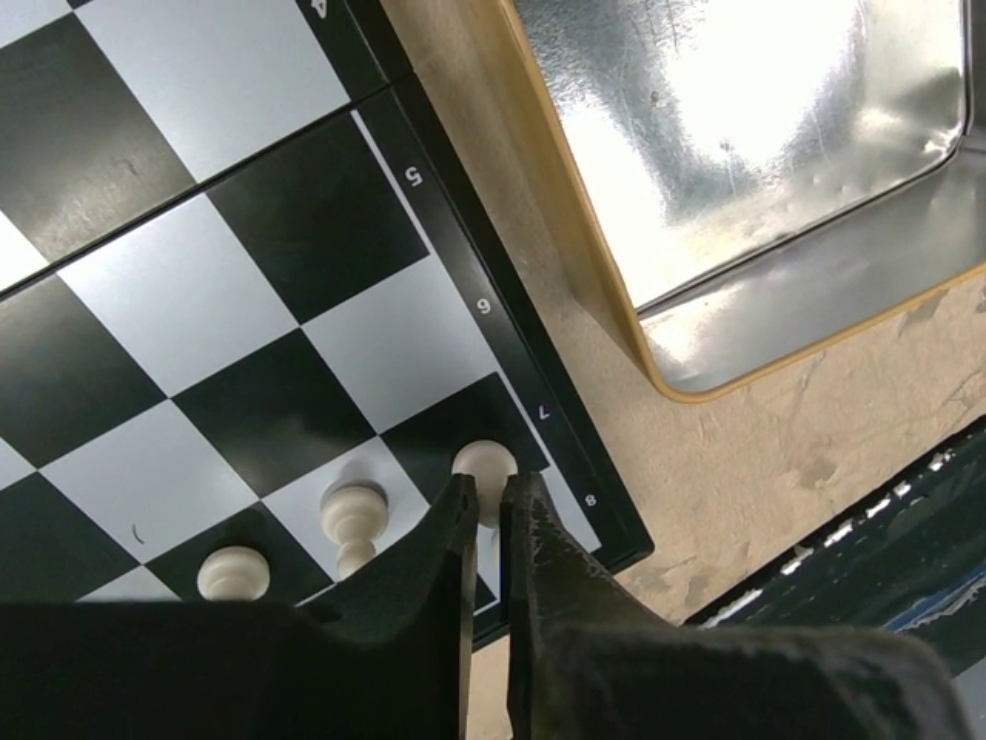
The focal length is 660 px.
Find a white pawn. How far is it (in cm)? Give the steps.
Pixel: (353, 509)
Endpoints: (329, 537), (387, 518)
Size in the image = √((387 − 329)² + (537 − 518)²) = 61 px
True size ≈ 1.4 cm
Depth = focal length × true size / size in the image = 660 × 1.4 / 61 = 15.1 cm
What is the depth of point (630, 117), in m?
0.15
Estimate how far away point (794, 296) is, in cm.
15.2
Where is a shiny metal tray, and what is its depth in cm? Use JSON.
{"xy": [820, 147], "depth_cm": 16.4}
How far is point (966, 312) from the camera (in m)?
0.20
